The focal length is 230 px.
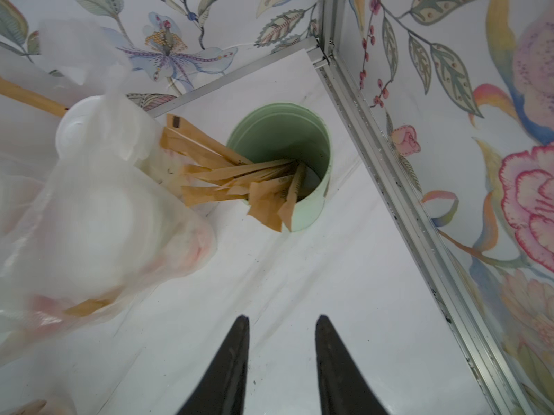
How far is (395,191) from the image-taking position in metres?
0.383

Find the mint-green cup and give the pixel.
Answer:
(312, 211)

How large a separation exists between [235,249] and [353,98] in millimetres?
332

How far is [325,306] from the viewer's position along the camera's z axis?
32.7 cm

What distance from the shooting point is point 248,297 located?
1.132 ft

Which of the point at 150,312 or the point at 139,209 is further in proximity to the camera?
the point at 150,312

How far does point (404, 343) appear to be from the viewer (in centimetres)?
30.4

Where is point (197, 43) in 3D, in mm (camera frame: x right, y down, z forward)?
(-137, -267, 397)

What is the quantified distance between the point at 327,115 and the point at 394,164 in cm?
14.2

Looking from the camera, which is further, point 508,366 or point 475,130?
point 508,366

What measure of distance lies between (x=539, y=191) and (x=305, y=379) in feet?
1.052

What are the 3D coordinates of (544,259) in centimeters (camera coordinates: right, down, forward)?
(26.5, 4.8, 22.7)

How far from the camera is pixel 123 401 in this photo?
0.342m

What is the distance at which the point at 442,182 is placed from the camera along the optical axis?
1.027 ft

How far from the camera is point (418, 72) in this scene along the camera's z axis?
10.99 inches

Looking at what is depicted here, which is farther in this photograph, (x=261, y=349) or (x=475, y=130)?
(x=261, y=349)

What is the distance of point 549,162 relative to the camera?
189mm

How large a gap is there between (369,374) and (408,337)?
68mm
